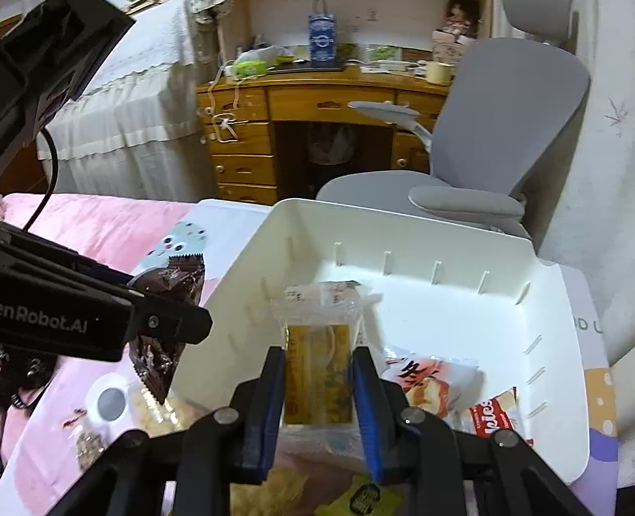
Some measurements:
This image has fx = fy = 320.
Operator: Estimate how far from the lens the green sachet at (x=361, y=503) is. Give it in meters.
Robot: 0.166
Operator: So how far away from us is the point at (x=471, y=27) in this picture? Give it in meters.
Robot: 0.982
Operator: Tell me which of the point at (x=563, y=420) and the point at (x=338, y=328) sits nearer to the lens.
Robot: point at (x=338, y=328)
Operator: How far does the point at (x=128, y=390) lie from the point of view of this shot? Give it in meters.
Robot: 0.271
